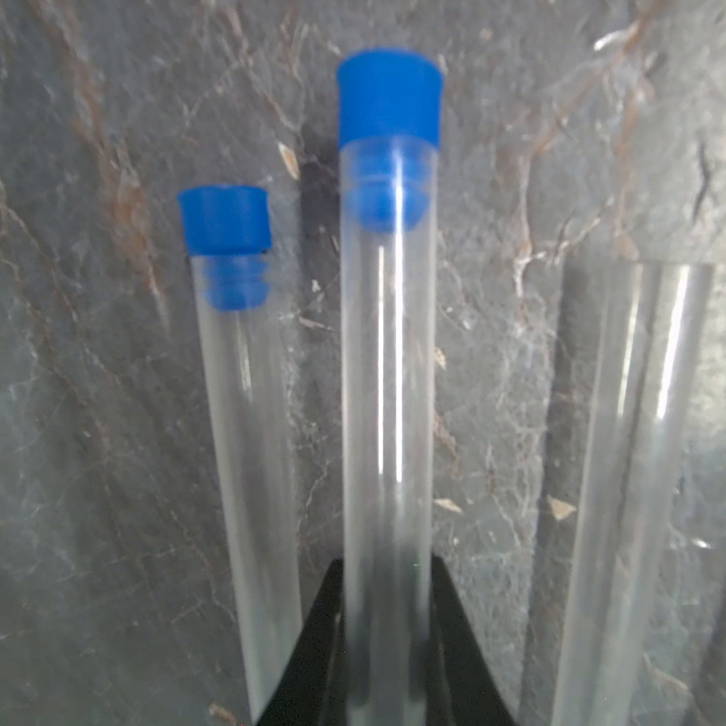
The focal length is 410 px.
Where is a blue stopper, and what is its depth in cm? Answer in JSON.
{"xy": [231, 273], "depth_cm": 7.9}
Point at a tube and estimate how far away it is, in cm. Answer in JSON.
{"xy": [654, 311], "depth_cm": 7.7}
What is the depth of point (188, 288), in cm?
9.0
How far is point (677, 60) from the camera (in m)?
0.069
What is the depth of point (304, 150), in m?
0.080
